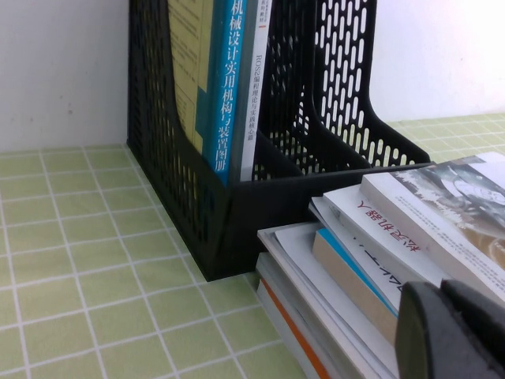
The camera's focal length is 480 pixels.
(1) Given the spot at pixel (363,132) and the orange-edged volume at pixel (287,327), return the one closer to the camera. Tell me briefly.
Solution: The orange-edged volume at pixel (287,327).
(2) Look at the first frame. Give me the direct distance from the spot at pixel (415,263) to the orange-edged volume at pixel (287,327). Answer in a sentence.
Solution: They're about 12 cm apart.
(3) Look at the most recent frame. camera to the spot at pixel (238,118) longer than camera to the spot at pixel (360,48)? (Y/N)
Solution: N
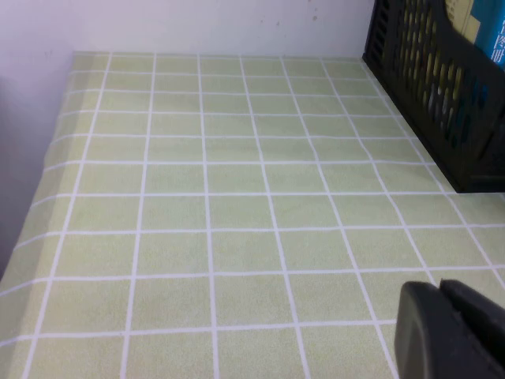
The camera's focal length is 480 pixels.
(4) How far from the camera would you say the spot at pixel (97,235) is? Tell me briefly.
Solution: Approximately 33 cm.
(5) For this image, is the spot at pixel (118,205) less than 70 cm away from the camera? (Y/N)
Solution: Y
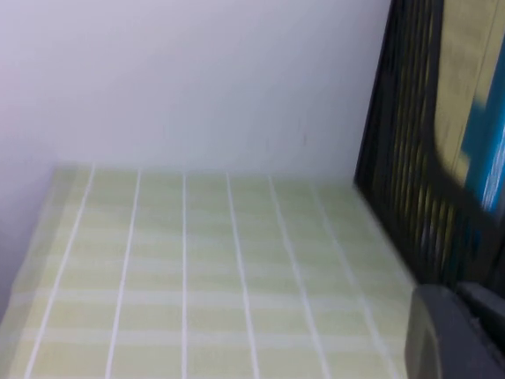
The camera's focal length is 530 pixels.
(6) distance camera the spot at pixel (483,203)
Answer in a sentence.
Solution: It's roughly 40 cm from the lens.
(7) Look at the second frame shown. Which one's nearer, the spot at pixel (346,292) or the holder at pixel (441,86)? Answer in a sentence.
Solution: The spot at pixel (346,292) is closest.
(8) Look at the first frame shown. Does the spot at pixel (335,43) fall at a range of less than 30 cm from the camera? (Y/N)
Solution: N
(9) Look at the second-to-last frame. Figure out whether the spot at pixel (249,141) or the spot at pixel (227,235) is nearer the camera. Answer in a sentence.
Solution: The spot at pixel (227,235) is nearer.
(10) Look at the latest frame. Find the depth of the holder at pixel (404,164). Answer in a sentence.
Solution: That's 52 cm.
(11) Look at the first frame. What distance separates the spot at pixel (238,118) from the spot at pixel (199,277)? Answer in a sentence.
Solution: My estimate is 16 cm.
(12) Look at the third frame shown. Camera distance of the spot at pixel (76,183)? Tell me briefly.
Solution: 56 cm from the camera.
